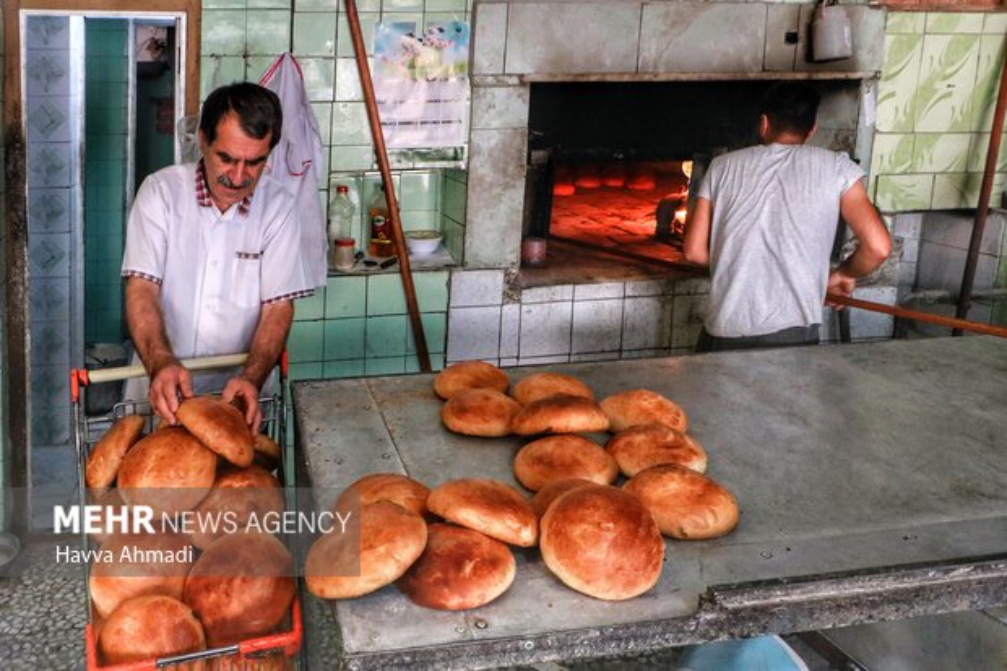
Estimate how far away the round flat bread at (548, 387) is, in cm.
285.5
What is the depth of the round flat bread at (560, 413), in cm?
260.2
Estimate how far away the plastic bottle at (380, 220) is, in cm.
499.6
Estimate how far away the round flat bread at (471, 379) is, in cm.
290.8
